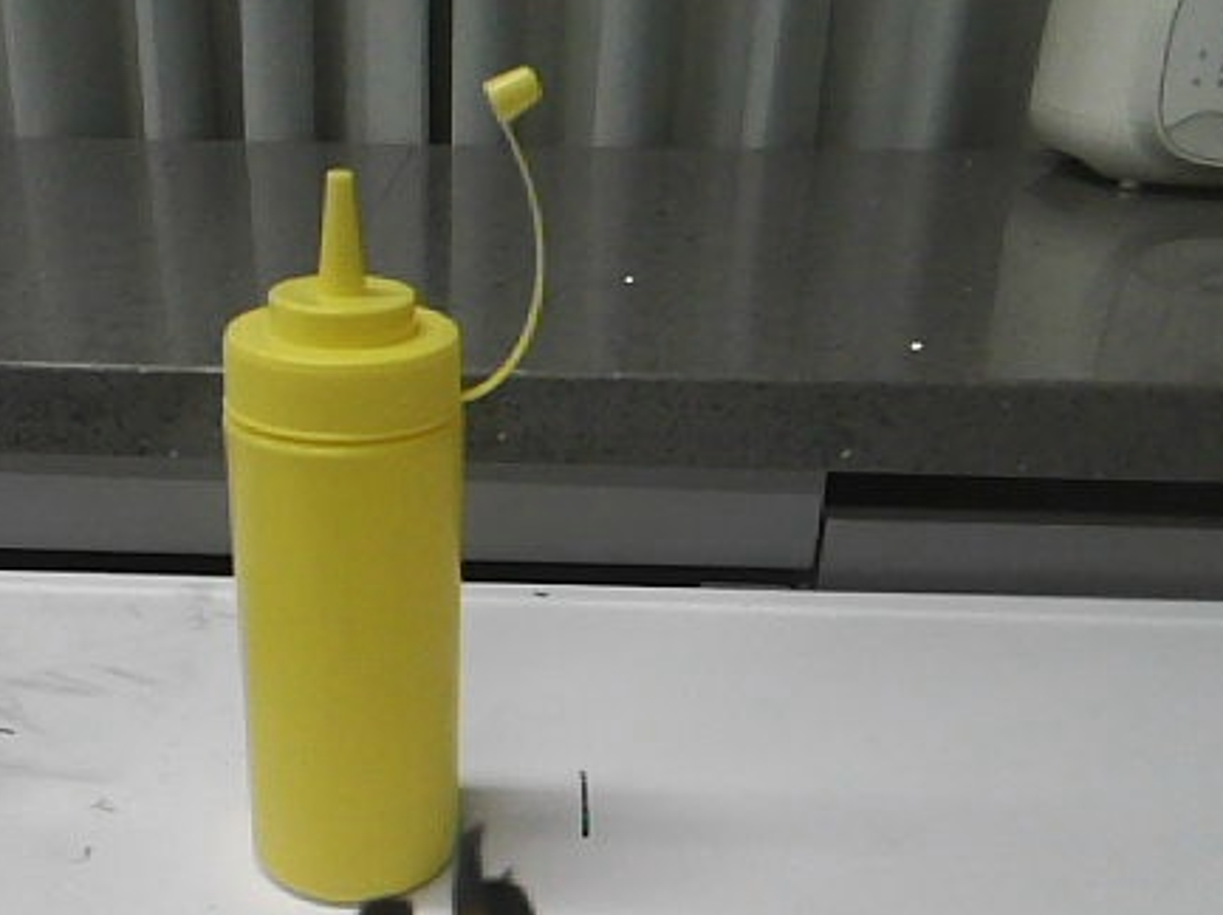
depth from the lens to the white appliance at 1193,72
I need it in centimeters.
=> Its depth is about 82.6 cm.
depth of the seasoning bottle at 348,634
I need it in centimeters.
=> Its depth is about 36.0 cm.
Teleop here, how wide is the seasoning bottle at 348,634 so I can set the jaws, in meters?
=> Just about 0.058 m.
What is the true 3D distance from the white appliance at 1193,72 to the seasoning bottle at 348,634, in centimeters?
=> Approximately 74.0 cm.
